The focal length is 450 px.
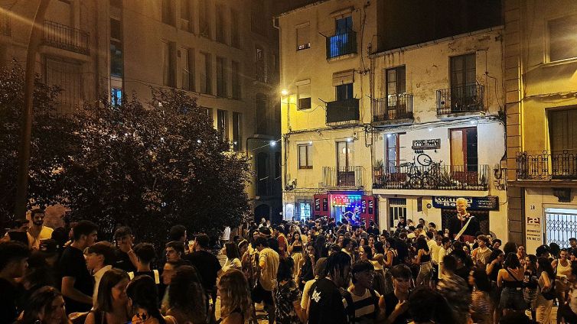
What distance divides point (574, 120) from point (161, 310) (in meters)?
17.4

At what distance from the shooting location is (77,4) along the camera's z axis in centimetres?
2220

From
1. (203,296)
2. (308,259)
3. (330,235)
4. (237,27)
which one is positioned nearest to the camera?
(203,296)

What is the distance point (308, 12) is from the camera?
91.2 ft

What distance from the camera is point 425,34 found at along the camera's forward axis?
87.9 ft

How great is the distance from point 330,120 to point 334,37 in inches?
192

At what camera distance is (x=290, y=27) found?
2875 cm

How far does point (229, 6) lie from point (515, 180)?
73.6 feet

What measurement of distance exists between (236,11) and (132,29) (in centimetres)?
920

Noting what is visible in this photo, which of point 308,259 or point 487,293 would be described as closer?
point 487,293

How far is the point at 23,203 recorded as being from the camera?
9766 millimetres

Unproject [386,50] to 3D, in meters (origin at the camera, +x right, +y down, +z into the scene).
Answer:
(5.23, -6.01, 24.12)

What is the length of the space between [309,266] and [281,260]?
63 centimetres

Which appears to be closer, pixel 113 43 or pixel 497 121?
pixel 497 121

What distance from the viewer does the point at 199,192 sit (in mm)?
15414

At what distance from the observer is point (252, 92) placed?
33125 mm

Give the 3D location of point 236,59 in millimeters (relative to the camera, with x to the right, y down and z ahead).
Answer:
(-3692, -7302, 32156)

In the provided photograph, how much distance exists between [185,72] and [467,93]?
17.2 meters

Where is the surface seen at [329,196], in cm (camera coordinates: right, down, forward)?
(236, 196, 2589)

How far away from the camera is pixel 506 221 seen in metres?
19.4

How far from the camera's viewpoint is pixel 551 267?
8242 mm

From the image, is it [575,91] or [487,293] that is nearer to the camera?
[487,293]

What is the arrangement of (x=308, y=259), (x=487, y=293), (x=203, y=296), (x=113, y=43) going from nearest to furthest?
(x=203, y=296), (x=487, y=293), (x=308, y=259), (x=113, y=43)
